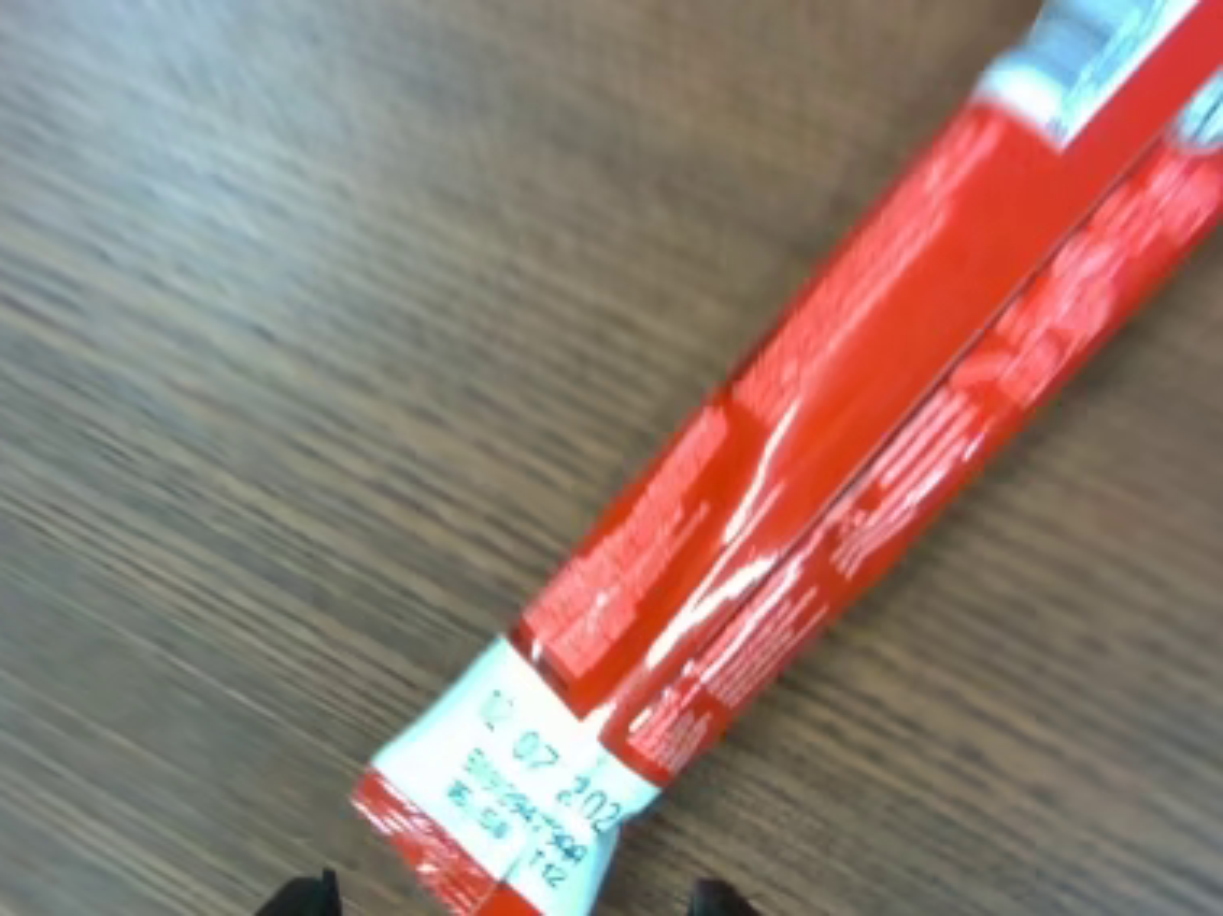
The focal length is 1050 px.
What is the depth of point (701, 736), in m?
0.121
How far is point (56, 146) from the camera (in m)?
0.147
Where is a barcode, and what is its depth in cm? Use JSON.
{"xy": [1095, 33], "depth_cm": 11.2}
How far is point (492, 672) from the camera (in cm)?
12.2
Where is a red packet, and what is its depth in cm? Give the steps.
Location: (1182, 66)
Edges: (804, 295), (982, 460)
Size in the image = sqrt((982 - 804)^2 + (460 - 295)^2) = 243 px
Physical size: about 2.6 cm
Depth = focal length * physical size / size in the image = 1050 * 2.6 / 243 = 11.2 cm
